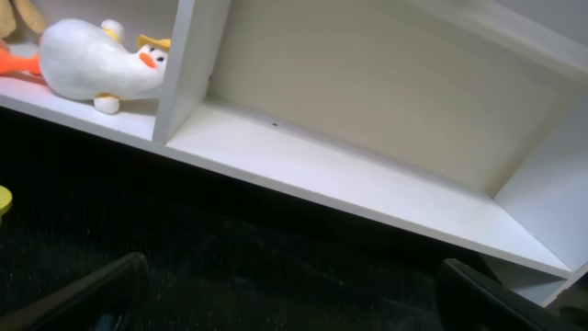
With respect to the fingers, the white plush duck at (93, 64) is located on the left.
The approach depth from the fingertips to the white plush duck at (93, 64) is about 22.8 centimetres.
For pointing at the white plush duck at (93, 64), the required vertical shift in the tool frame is up.
